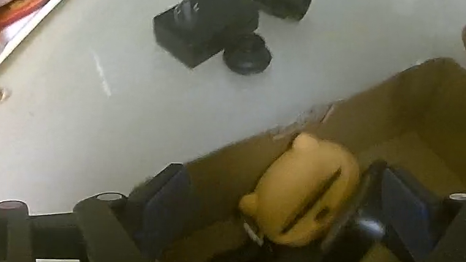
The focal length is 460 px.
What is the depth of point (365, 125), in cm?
30.2
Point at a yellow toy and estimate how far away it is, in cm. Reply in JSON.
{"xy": [304, 198], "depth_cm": 25.1}
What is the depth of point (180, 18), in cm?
37.8
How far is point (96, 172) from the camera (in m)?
0.304
